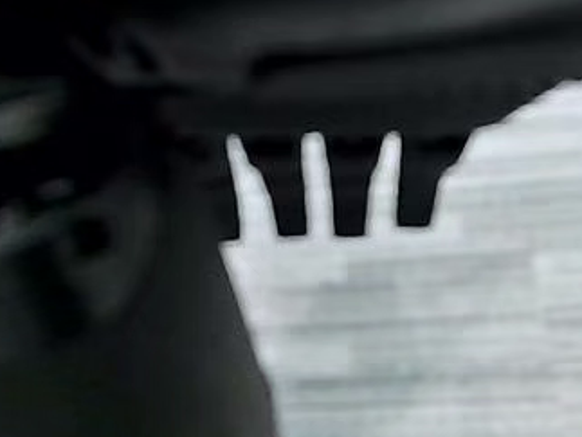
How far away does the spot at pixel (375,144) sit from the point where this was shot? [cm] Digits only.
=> 11.1
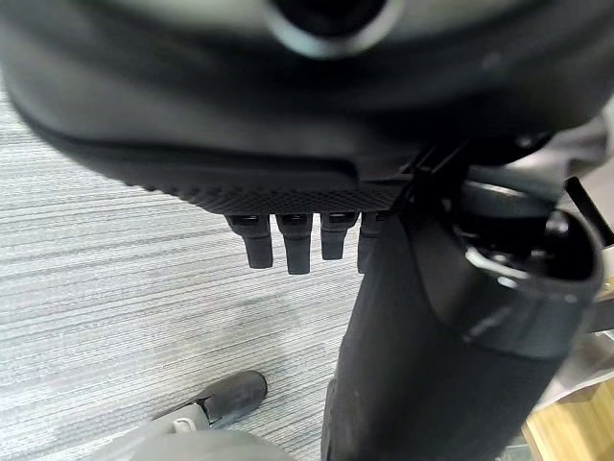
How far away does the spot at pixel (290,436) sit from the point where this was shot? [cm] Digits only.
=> 47.7
